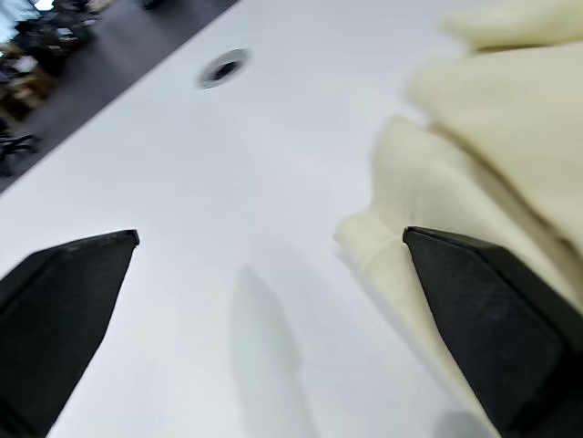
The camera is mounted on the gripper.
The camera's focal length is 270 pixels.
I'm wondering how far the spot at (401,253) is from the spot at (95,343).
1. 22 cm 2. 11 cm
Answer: 2
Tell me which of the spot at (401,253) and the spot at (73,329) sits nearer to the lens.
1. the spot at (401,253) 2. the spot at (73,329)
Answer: 2
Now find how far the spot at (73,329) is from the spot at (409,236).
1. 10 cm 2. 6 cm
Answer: 1
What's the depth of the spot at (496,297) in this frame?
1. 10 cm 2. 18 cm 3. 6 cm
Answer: 3
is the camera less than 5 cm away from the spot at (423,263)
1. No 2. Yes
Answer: 1
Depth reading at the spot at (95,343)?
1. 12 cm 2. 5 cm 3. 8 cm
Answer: 3
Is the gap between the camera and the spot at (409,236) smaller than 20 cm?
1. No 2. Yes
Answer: 2
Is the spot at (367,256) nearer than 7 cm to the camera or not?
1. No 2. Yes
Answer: 1
